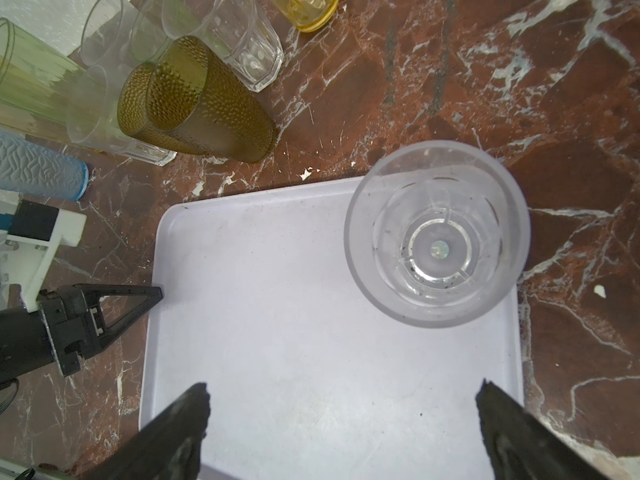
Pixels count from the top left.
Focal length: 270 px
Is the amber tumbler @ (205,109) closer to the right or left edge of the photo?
Left
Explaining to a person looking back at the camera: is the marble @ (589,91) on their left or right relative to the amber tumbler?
Left
